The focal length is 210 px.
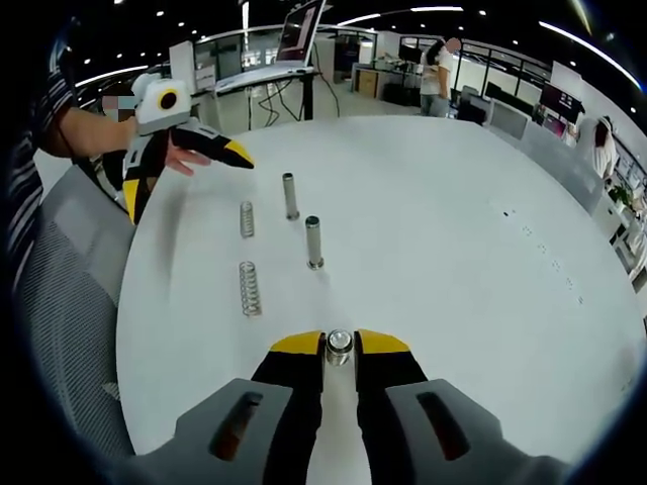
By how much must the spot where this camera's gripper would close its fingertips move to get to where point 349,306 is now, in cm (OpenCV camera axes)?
(1.1, -0.3, 5.5)

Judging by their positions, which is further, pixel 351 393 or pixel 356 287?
pixel 356 287

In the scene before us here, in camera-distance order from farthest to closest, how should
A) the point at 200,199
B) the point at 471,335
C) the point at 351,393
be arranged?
the point at 200,199, the point at 471,335, the point at 351,393

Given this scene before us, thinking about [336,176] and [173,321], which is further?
[336,176]

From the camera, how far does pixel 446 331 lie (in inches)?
6.28

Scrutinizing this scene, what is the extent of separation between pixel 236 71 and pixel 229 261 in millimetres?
5131

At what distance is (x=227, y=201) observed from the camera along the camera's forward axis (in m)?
0.282

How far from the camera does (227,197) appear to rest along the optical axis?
28.9cm

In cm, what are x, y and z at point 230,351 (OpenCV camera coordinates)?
(-8.4, 9.4, 14.7)

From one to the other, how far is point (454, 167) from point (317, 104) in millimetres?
3466

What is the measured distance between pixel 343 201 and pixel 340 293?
0.135m

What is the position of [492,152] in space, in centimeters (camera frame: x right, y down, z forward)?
(51.5, -27.8, 49.9)

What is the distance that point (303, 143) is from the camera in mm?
415

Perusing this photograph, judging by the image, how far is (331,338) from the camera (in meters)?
0.117

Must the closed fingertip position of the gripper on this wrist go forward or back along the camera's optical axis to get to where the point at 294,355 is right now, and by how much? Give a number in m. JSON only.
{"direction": "back", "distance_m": 0.046}

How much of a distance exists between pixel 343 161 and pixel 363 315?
0.276 meters

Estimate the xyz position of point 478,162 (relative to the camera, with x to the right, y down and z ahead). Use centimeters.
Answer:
(36.8, -19.2, 41.8)

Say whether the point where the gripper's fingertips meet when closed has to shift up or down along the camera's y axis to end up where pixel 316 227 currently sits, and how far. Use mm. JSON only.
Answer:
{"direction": "up", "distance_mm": 71}

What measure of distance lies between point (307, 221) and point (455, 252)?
0.177m

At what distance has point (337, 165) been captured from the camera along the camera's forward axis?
350mm

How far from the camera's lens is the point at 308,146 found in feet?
1.337

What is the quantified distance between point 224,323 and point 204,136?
225mm

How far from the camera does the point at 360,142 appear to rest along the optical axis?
426mm

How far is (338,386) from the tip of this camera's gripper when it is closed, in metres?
0.049

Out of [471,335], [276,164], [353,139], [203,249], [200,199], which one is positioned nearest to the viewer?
[471,335]

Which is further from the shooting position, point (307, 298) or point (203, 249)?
point (203, 249)

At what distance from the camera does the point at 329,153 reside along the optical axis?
15.09 inches
